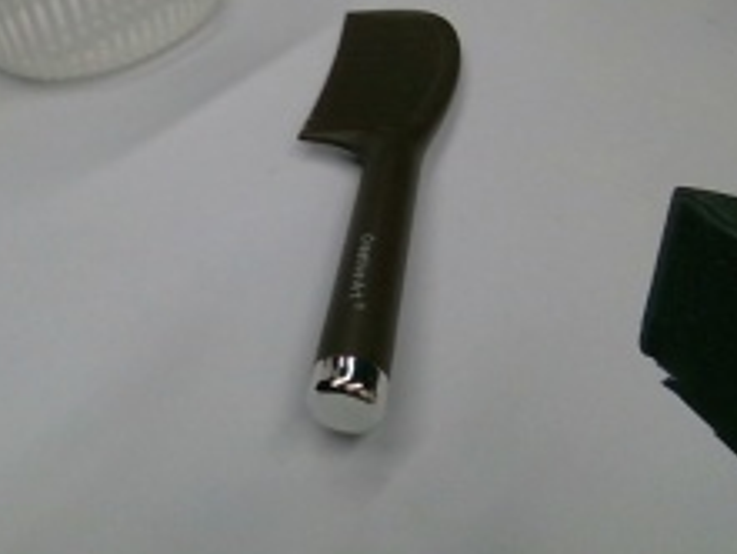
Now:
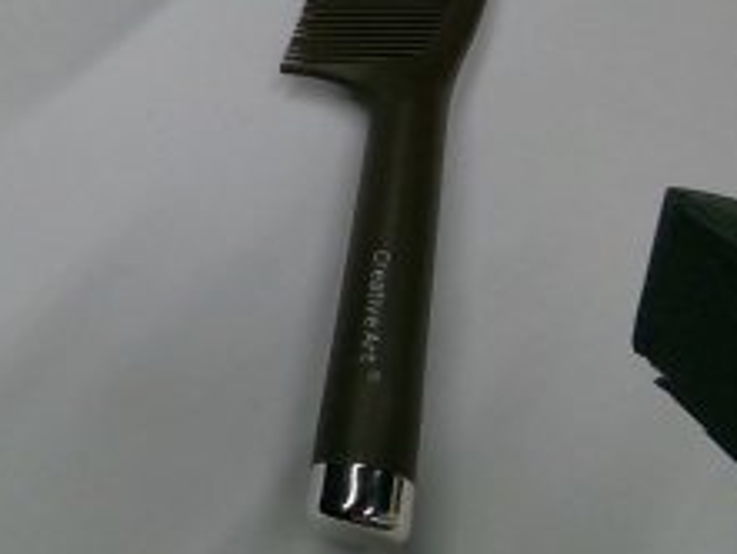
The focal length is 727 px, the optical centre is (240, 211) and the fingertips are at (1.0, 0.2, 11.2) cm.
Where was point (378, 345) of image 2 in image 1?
[364, 289]
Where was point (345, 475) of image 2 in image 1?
[337, 364]
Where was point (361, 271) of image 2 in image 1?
[352, 249]
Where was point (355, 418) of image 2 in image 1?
[347, 331]
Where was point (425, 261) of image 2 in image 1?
[400, 247]
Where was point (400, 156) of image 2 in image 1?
[383, 181]
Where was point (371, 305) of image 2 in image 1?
[359, 266]
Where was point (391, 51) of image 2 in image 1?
[380, 125]
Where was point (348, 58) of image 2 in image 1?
[347, 129]
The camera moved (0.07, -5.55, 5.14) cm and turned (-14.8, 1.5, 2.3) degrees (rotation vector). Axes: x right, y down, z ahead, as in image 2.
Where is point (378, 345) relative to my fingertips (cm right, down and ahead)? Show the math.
In image 1: (364, 289)
Lens distortion: small
Without the rotation = (364, 289) rotated by (14.8, -1.5, -2.3) degrees = (344, 95)
Shift in y = 95 - 345 = -250 px
Pixels from centre = 95 - 211 = -116 px
Depth = (focal length * move down - pixels from centre * move ahead) / shift = (727 * (-5.55) - (-116) * 5.14) / (-250) = (-4034.85 - (-596.24)) / (-250) = -3438.61 / (-250) = 13.8 cm
Right of the camera = (x - centre x) * depth / focal length = (378 - 240) * 13.8 / 727 = 2.6 cm
Down from the camera = (y - centre y) * depth / focal length = (345 - 211) * 13.8 / 727 = 2.5 cm
Offset = (right, down, depth) - fingertips = (2.6, 2.5, 13.8) - (1.0, 0.2, 11.2) = (1.6, 2.3, 2.6) cm
Would closing now pinch that exact spot? no
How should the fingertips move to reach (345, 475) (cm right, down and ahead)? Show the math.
In image 1: (337, 364)
Lens distortion: small
Without the rotation = (337, 364) rotated by (14.8, -1.5, -2.3) degrees = (318, 170)
Shift in y = 170 - 475 = -305 px
Pixels from centre = 170 - 211 = -41 px
Depth = (focal length * move down - pixels from centre * move ahead) / shift = (727 * (-5.55) - (-41) * 5.14) / (-305) = (-4034.85 - (-210.74)) / (-305) = -3824.11 / (-305) = 12.5 cm
Right of the camera = (x - centre x) * depth / focal length = (345 - 240) * 12.5 / 727 = 1.8 cm
Down from the camera = (y - centre y) * depth / focal length = (475 - 211) * 12.5 / 727 = 4.5 cm
Offset = (right, down, depth) - fingertips = (1.8, 4.5, 12.5) - (1.0, 0.2, 11.2) = (0.8, 4.3, 1.3) cm
Would closing now pinch that exact spot? no
